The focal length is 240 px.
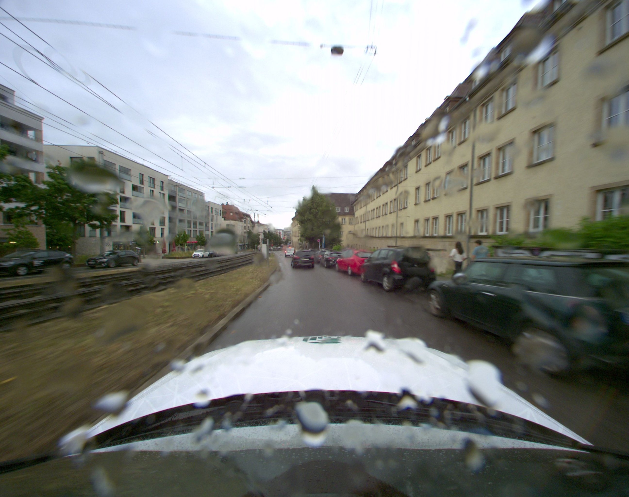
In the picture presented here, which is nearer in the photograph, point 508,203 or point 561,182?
point 561,182

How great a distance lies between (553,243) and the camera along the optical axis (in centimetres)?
814

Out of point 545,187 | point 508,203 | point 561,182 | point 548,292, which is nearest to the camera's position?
point 548,292

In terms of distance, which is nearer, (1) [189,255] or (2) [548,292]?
(2) [548,292]

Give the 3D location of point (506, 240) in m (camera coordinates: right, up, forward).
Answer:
(9.87, 0.33, 12.39)

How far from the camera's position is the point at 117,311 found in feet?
16.0

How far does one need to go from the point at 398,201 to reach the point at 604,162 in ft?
81.0

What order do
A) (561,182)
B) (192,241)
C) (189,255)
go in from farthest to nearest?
(192,241), (189,255), (561,182)

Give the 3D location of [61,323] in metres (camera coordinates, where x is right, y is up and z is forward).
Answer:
(-4.42, -1.30, 4.05)

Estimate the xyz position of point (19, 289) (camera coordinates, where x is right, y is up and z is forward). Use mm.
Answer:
(-11372, -1576, 8925)

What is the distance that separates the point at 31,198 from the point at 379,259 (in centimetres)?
2455

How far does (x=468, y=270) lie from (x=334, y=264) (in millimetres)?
14356

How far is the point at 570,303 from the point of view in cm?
270

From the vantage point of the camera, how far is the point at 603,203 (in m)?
10.2

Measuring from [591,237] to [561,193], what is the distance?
19.7 feet

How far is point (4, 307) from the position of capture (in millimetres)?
5992

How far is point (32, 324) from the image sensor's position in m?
4.04

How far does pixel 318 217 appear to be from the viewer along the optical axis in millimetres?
46159

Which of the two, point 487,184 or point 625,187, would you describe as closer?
point 625,187

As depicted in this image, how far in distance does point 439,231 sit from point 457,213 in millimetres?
3253

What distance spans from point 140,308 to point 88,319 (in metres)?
0.84

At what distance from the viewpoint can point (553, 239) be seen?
8.01m

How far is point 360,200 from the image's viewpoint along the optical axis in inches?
2512
